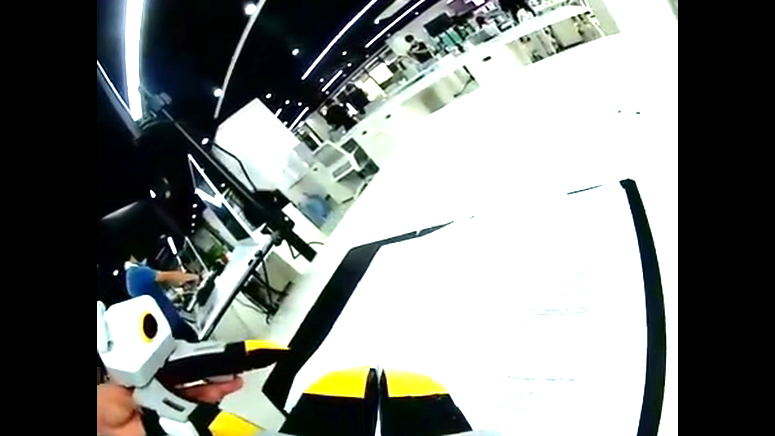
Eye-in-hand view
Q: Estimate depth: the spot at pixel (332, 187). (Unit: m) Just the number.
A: 3.70
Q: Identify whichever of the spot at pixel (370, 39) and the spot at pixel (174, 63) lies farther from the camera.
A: spot at pixel (370, 39)
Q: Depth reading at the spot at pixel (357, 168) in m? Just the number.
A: 3.24
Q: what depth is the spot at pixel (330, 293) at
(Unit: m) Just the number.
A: 0.45
